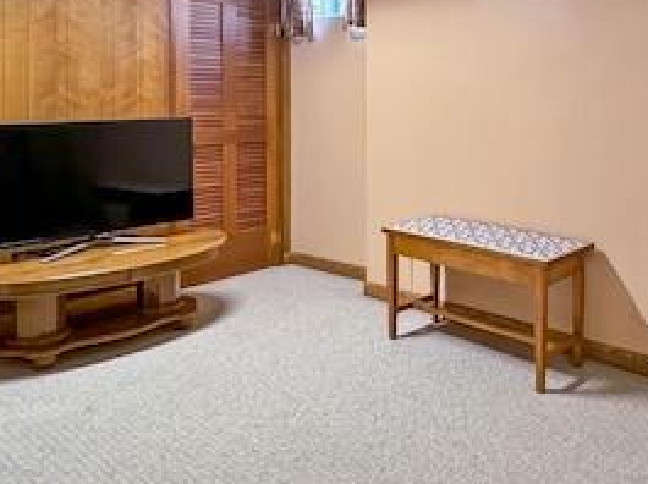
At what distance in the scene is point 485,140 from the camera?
382cm

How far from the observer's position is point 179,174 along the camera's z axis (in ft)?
15.2

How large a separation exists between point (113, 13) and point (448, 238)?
274 centimetres

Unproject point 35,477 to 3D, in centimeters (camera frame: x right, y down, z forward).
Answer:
(-101, 82, 288)

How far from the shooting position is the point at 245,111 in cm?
527

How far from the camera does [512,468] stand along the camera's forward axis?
2606 millimetres

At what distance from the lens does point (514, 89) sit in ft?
11.8

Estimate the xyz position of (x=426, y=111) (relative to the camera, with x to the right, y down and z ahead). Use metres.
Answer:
(0.68, -0.86, 4.13)

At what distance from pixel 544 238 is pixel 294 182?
2549 mm

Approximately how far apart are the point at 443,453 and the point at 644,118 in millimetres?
1824

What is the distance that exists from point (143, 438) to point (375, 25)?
2773 mm

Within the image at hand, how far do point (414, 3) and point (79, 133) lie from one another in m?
2.18

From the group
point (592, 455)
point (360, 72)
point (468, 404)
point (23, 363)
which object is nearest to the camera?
point (592, 455)

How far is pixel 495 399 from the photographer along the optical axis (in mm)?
3157

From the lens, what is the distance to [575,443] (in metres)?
2.72

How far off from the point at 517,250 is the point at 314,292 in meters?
1.97

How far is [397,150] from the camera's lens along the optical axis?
4.37 metres

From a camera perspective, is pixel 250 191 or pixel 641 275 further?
pixel 250 191

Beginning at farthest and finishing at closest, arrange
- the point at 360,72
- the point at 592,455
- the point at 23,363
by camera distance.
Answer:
the point at 360,72 → the point at 23,363 → the point at 592,455

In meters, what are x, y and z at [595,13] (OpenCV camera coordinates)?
(1.43, -1.20, 3.10)

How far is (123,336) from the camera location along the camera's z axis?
4.18 m

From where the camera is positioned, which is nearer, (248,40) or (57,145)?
(57,145)

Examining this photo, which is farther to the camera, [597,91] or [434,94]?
[434,94]
